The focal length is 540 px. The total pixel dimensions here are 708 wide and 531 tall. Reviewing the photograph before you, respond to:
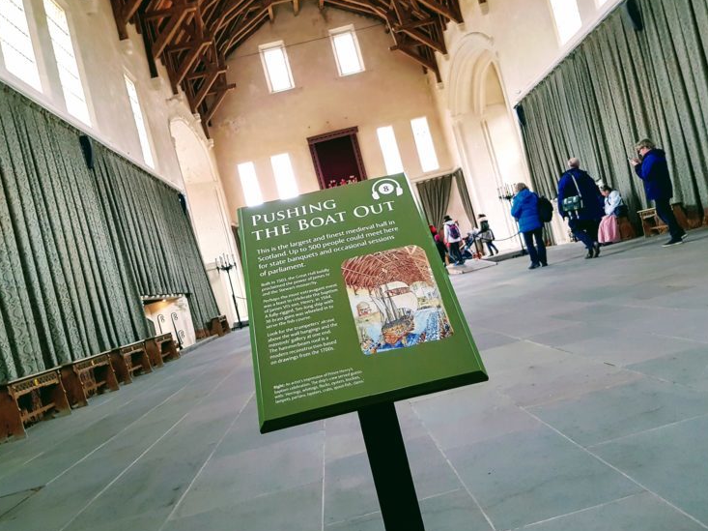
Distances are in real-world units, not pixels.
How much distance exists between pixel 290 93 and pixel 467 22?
26.7 feet

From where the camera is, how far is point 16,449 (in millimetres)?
4124

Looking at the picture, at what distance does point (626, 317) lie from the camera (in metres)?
3.18

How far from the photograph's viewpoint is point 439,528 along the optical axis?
140 centimetres

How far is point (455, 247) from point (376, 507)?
1370cm

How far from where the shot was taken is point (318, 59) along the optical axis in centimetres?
2091

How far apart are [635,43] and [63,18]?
9.59 m

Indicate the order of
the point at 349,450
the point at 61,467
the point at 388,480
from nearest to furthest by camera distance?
the point at 388,480 → the point at 349,450 → the point at 61,467

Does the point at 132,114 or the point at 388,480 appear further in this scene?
the point at 132,114

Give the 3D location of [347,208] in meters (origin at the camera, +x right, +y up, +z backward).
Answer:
(-0.02, 0.14, -1.33)

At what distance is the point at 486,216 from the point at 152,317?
1246 cm

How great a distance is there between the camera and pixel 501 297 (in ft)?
19.7

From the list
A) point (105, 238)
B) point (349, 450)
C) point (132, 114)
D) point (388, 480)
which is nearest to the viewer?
point (388, 480)

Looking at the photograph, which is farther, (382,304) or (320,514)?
(320,514)

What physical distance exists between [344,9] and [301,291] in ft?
72.5

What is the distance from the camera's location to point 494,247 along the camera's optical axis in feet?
56.0

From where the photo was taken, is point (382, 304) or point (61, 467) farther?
point (61, 467)

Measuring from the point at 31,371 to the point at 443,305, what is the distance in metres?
5.79

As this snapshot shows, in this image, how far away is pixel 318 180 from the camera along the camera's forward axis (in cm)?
2072

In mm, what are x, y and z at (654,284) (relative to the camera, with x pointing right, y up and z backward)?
(2179, -140, -3941)

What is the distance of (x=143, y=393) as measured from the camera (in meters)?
5.68

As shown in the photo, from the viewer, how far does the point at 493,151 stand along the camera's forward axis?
1912 cm

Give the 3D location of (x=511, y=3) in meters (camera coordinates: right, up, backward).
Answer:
(3.50, 5.82, -12.01)
